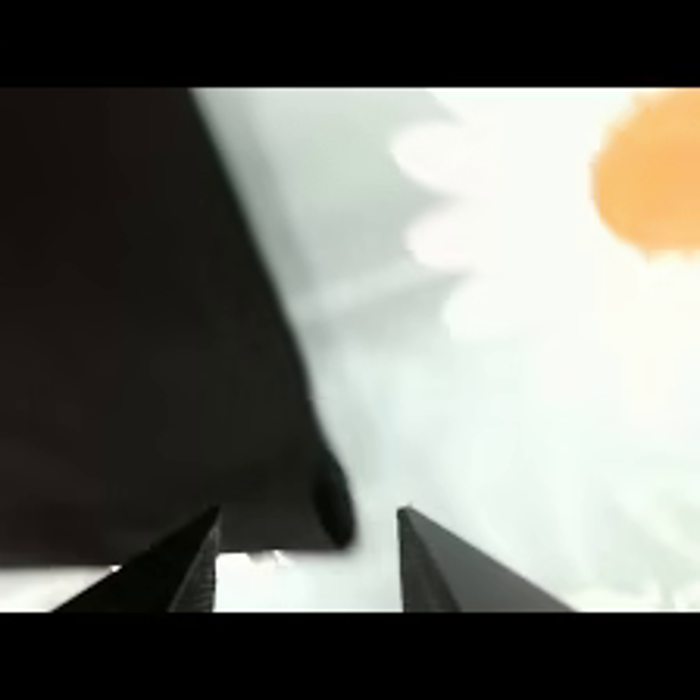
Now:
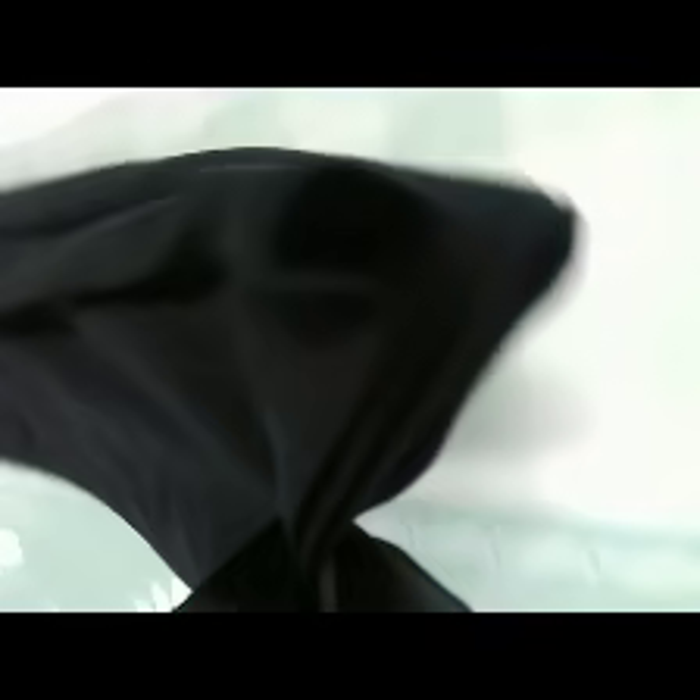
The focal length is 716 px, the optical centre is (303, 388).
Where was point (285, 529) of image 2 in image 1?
on the gripper
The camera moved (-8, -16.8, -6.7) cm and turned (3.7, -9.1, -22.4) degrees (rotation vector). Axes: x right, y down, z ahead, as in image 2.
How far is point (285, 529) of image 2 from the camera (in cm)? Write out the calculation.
In image 1: it moves with the camera, so can't triangulate
Depth by eye ≈ 17.6 cm
